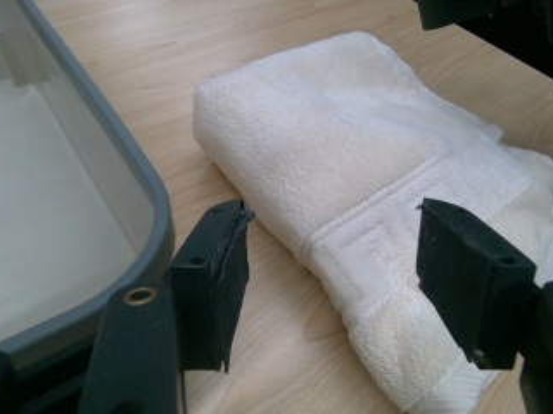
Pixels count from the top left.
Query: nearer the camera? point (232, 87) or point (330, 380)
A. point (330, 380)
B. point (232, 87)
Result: A
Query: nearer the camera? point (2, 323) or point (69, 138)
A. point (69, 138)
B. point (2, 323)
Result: B
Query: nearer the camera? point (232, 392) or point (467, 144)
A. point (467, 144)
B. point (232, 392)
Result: B
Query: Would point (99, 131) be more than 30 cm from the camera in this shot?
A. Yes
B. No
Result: B
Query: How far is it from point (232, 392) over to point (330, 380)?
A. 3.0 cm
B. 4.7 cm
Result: B
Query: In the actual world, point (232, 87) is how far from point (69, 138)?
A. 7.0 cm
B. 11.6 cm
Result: B
